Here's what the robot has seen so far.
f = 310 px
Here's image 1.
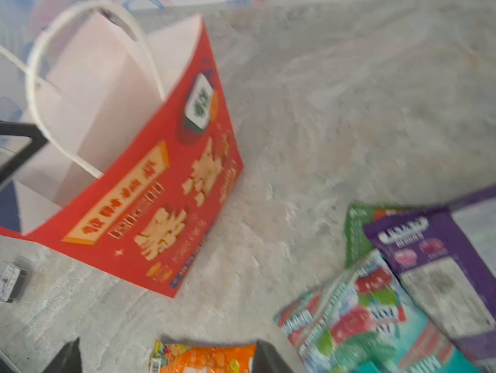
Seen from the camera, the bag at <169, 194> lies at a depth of 27.4 cm.
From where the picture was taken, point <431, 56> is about 47.7 cm away.
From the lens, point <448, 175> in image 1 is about 41.7 cm away.
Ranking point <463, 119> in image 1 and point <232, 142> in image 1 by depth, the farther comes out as point <463, 119> in image 1.
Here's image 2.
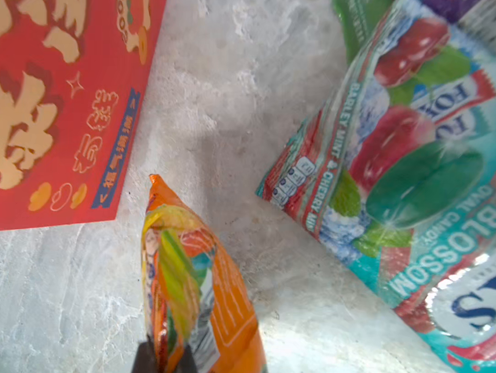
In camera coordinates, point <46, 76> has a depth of 14.9 cm.
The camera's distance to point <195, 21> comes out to 25.7 cm.
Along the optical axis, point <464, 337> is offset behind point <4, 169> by 5.8 cm.
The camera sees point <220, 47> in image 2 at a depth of 25.1 cm.
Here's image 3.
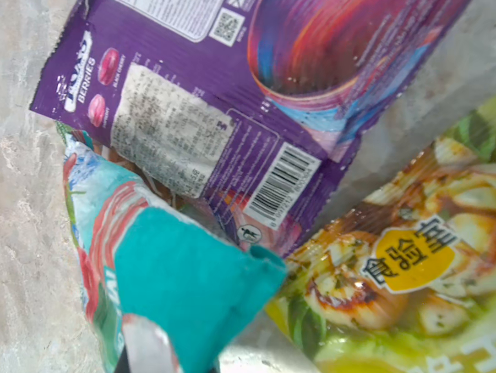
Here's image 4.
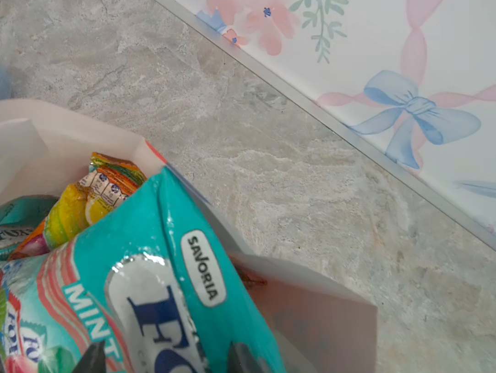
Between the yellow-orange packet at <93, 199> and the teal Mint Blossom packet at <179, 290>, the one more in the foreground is the teal Mint Blossom packet.
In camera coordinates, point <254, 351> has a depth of 10.1 cm.
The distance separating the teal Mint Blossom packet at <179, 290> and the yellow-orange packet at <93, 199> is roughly 6.5 cm.
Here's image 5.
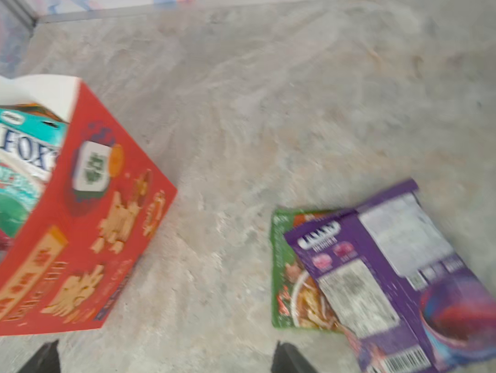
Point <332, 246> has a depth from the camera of 35.2 cm.
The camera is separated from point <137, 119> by 48.9 cm.
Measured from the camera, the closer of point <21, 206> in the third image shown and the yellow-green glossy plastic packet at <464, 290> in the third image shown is the yellow-green glossy plastic packet at <464, 290> in the third image shown.
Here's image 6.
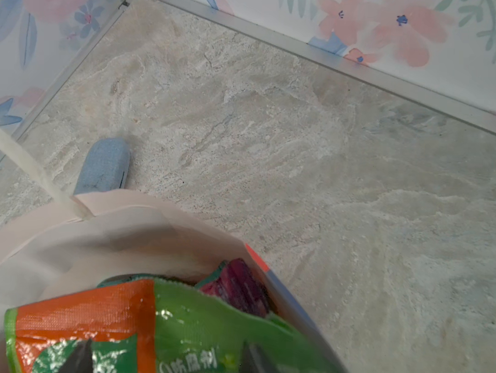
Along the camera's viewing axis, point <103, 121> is 42.8 cm out.
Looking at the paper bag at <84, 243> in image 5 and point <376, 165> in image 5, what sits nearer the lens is the paper bag at <84, 243> in image 5.
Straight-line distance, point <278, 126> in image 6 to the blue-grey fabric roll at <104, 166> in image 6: 23.3 cm.
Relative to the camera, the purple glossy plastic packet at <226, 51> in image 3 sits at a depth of 13.6 cm.
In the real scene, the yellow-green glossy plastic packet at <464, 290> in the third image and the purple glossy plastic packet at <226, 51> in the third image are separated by 12.0 cm, point to point.
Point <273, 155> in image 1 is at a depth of 47.3 cm.
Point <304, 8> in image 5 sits 49.9 cm from the camera.
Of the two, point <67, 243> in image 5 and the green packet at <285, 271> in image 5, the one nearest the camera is point <67, 243> in image 5.
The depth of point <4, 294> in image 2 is 32.0 cm.
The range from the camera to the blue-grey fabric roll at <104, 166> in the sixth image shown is 36.4 cm.
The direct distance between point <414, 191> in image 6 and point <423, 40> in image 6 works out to 16.7 cm.
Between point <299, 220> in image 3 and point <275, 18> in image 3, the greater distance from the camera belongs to point <299, 220> in image 3.
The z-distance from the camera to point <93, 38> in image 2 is 17.5 cm.
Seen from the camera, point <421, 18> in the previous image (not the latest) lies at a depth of 46.3 cm.
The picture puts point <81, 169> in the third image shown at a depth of 12.1 cm.
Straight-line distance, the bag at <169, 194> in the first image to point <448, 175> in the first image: 32.2 cm.
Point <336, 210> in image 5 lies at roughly 39.2 cm from the camera.
